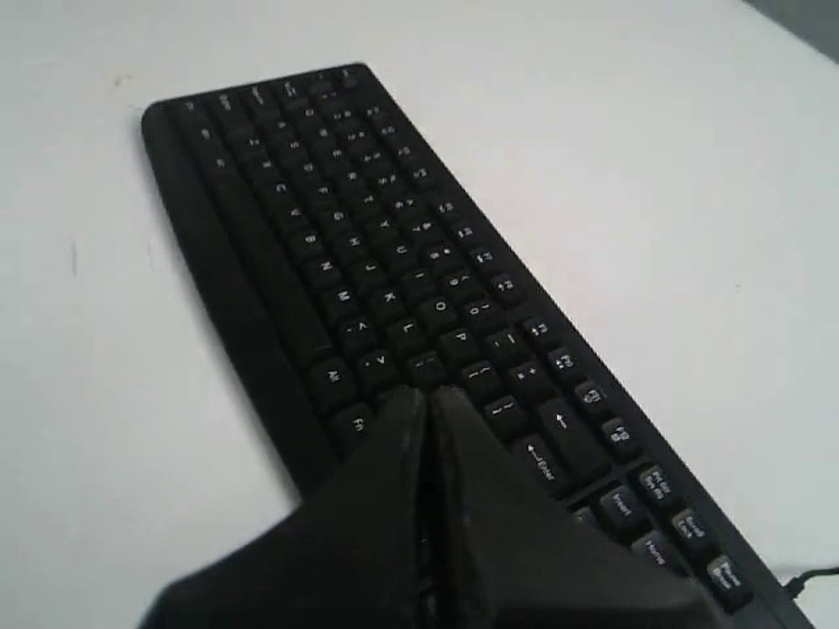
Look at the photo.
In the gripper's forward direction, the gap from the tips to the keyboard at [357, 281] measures 7.1 in.
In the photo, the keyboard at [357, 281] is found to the left of the gripper.
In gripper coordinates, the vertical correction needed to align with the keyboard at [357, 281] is 1.1 in down.
